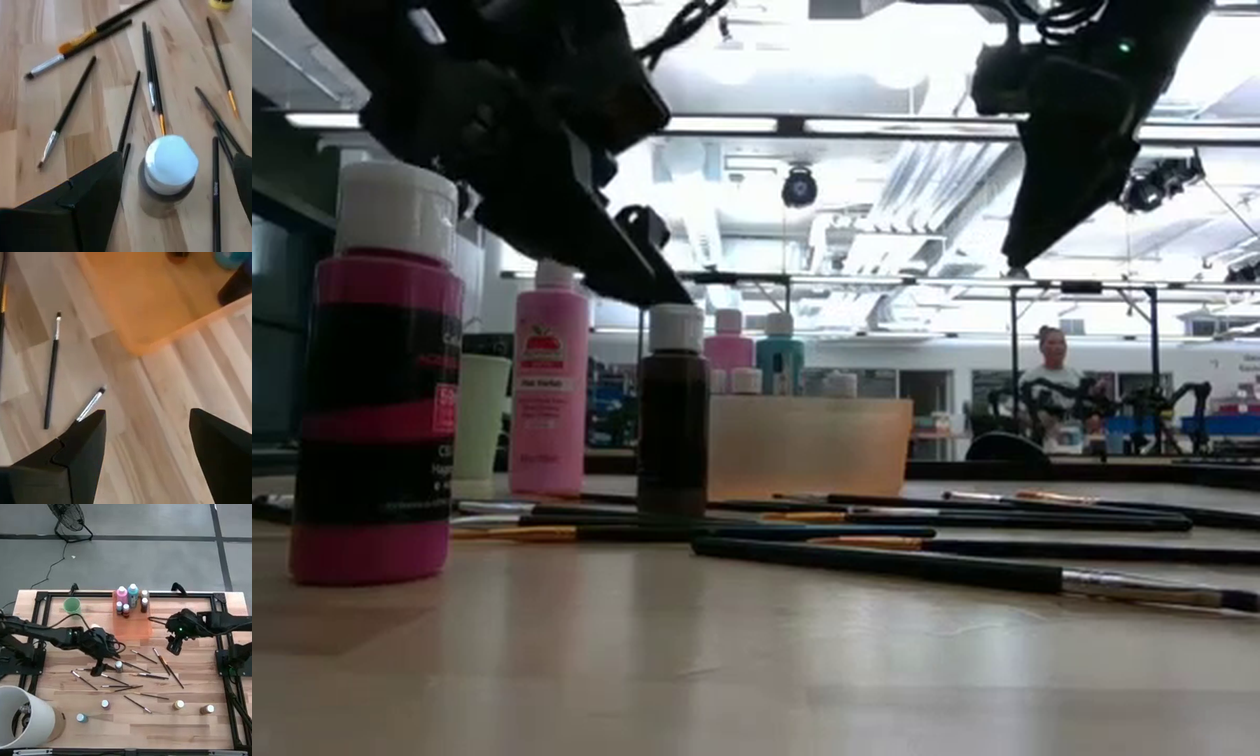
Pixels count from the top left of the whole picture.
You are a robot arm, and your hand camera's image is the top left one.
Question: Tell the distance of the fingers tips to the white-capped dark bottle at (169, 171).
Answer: That's about 0.006 metres.

